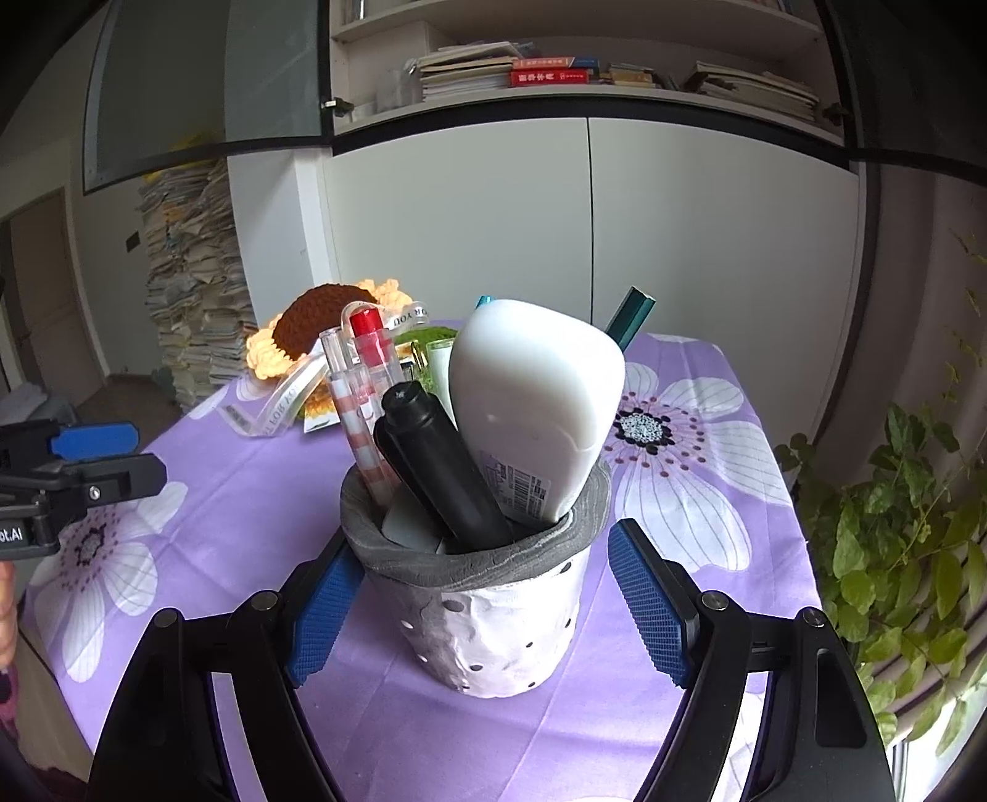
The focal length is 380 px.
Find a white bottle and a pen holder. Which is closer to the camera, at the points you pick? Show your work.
White bottle: pixel (536, 380), depth ≈ 5.7 cm
Pen holder: pixel (488, 622), depth ≈ 8.4 cm
Compare the depths: 5.7 < 8.4
Answer: white bottle
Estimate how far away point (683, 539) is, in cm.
18.4
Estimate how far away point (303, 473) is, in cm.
25.4
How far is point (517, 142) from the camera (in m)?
0.503
